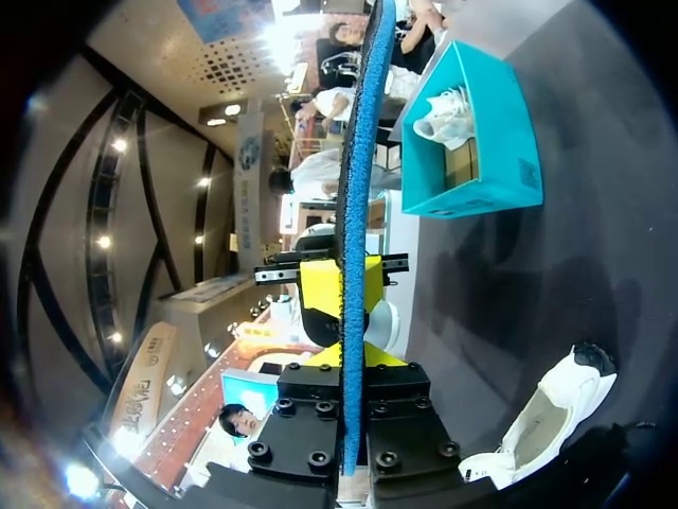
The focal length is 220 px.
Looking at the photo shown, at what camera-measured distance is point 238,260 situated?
6.95 metres

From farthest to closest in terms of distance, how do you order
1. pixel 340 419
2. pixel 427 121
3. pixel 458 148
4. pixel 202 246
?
pixel 202 246 → pixel 458 148 → pixel 427 121 → pixel 340 419

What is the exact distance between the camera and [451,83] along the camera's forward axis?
0.33m

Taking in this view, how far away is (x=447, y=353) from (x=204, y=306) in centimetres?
586.0

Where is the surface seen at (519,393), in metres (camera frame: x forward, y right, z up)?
(0.252, 0.284, -0.229)

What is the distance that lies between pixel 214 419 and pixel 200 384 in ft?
3.00

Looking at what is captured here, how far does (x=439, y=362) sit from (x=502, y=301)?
318mm

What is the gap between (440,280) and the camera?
2.098ft

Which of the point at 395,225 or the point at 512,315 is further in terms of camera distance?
the point at 395,225

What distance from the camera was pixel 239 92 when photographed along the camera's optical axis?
429.2 cm

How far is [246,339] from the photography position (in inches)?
181.32

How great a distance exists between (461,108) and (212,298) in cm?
656.1

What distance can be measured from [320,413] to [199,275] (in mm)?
7556

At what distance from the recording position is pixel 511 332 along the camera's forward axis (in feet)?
1.03

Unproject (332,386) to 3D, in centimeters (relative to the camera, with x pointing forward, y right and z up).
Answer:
(7.1, -0.8, -4.5)

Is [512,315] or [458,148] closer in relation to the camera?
[512,315]

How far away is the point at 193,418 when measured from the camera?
1988 mm

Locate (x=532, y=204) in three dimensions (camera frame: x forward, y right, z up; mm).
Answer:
(268, 289, 92)

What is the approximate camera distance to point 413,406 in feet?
0.21

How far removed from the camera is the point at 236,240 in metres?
6.67

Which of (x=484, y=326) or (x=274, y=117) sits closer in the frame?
(x=484, y=326)

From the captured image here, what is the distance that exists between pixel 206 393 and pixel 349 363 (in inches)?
163.70

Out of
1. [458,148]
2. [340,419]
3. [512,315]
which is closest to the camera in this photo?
[340,419]
